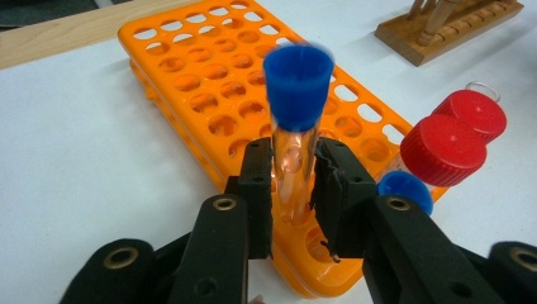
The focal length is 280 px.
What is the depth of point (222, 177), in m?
0.158
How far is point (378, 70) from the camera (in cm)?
29.5
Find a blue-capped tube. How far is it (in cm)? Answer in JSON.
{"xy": [296, 65], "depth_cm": 6.2}
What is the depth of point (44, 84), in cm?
23.8
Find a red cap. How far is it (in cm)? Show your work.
Location: (442, 148)
Opposite edges: (416, 125), (466, 175)
Span in the image = √((466 - 416)² + (175 - 125)²) = 71 px
Real span ≈ 1.9 cm
Depth = focal length · real span / span in the image = 280 · 1.9 / 71 = 7.5 cm
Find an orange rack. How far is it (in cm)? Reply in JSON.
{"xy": [198, 47], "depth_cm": 21.1}
